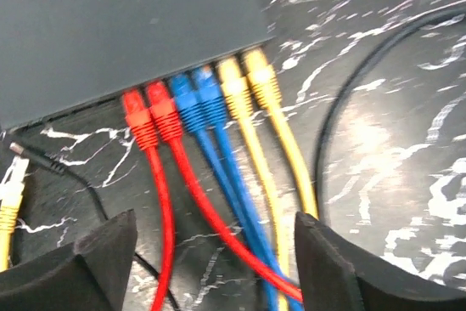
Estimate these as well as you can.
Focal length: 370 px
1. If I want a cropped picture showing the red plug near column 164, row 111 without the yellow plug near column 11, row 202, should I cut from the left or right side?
left
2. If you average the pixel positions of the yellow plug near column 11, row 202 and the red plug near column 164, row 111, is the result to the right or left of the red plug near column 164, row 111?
left
